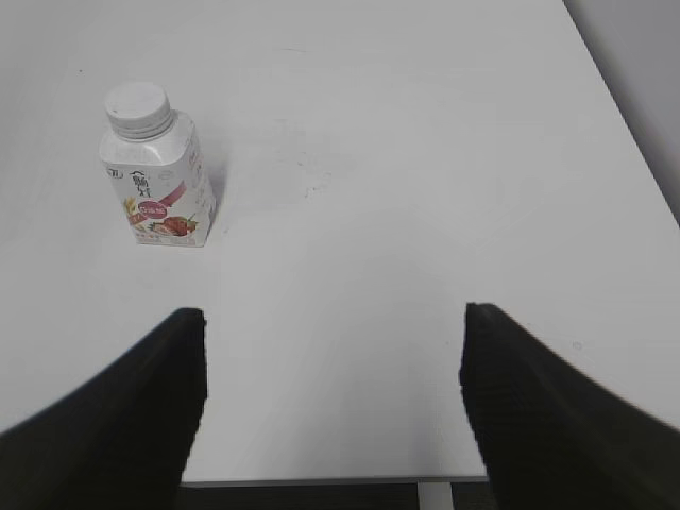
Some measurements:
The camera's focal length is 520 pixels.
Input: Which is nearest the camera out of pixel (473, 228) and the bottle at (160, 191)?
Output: bottle at (160, 191)
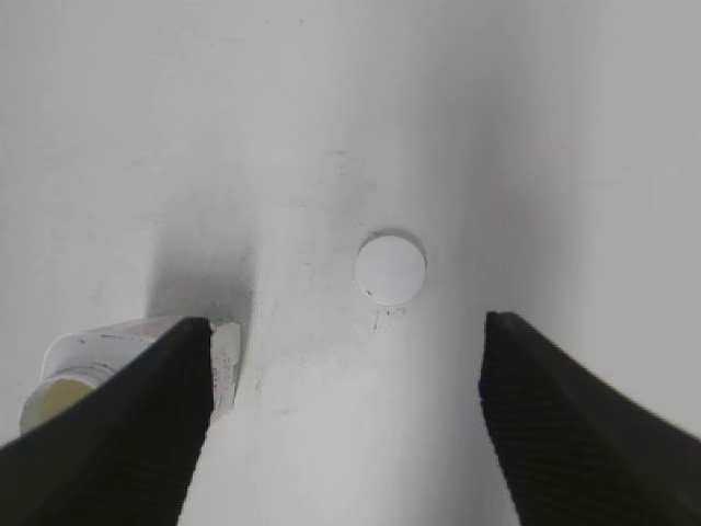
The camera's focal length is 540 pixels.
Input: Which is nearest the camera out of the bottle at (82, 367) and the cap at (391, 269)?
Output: bottle
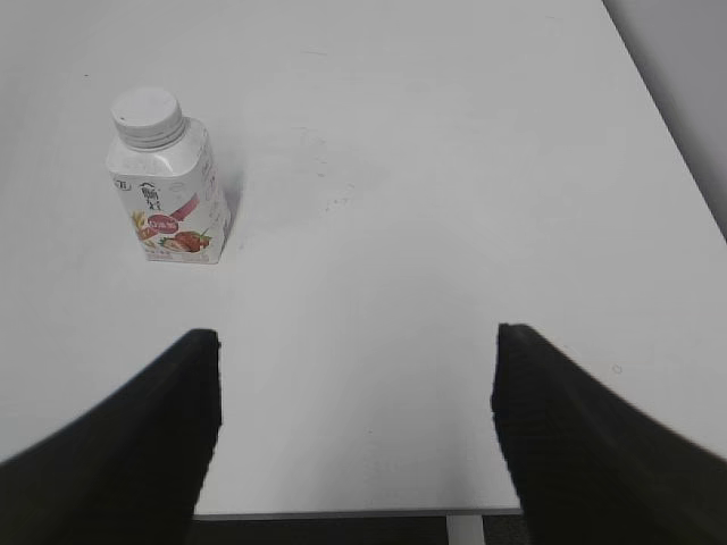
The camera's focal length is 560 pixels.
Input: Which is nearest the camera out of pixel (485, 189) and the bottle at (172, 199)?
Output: bottle at (172, 199)
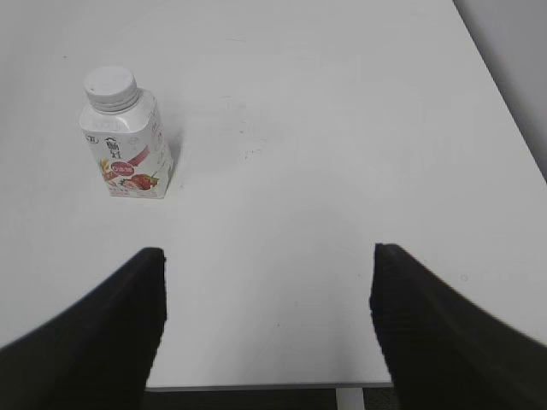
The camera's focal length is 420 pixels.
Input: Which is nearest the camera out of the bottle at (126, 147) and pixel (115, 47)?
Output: bottle at (126, 147)
